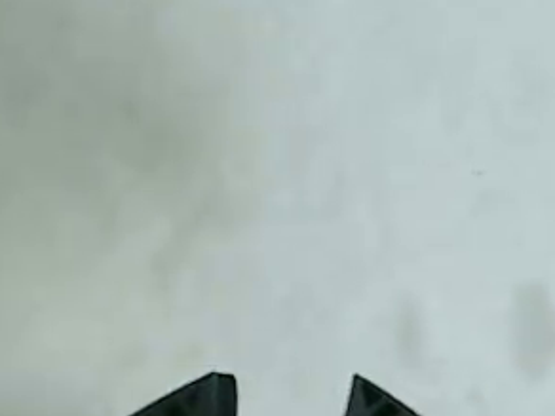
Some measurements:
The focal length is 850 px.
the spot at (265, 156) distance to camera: 188 mm.
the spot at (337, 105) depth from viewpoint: 189 mm.
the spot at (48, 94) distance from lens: 190 mm.
